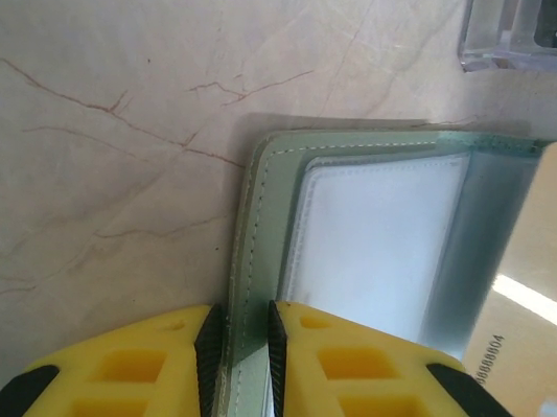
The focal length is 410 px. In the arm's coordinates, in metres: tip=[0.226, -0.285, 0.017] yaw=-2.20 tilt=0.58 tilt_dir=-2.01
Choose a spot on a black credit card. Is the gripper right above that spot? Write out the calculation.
Black credit card: at (556, 30)
Going straight down, the gripper lands at: (242, 322)
Gap right in the image ≈ 0.088 m
Gap up in the image ≈ 0.061 m
Image right, in the arm's axes = (cos(yaw), sin(yaw)) = (cos(-2.20), sin(-2.20)) = (-0.589, -0.808)
Image up, in the arm's axes = (-sin(yaw), cos(yaw)) = (0.808, -0.589)
Move = gap right * image right + gap up * image up = 0.088 * (-0.589, -0.808) + 0.061 * (0.808, -0.589) = (-0.003, -0.107) m
Target = tip + move = (0.226, -0.285) + (-0.003, -0.107) = (0.223, -0.392) m
Distance to move = sqrt((-0.003)^2 + (-0.107)^2) = 0.107 m
Lined up (within 0.02 m)? 0.107 >= 0.02, so no
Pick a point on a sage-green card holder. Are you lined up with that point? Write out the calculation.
Sage-green card holder: at (380, 229)
Going straight down, the gripper lands at: (242, 322)
Gap right in the image ≈ 0.045 m
Gap up in the image ≈ 0.009 m
Image right, in the arm's axes = (cos(yaw), sin(yaw)) = (cos(-2.20), sin(-2.20)) = (-0.589, -0.808)
Image up, in the arm's axes = (-sin(yaw), cos(yaw)) = (0.808, -0.589)
Move = gap right * image right + gap up * image up = 0.045 * (-0.589, -0.808) + 0.009 * (0.808, -0.589) = (-0.019, -0.042) m
Target = tip + move = (0.226, -0.285) + (-0.019, -0.042) = (0.207, -0.327) m
Distance to move = sqrt((-0.019)^2 + (-0.042)^2) = 0.046 m
Lined up (within 0.02 m)? 0.046 >= 0.02, so no
